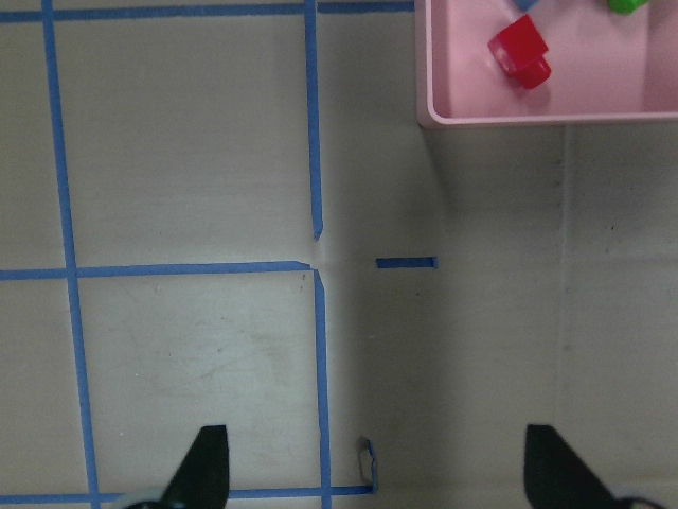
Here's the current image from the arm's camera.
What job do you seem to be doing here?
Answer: Probably sorting small objects into a bin.
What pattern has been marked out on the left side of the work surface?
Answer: A grid of blue lines.
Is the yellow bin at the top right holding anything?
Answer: Yes, but the bin is pink.
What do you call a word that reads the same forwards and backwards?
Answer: A word that reads the same in both directions is called a palindrome.
In this photo, does the red brick seen at <518, 50> lie less than 0.33 meters from the point the shot was taken from?
Answer: nope
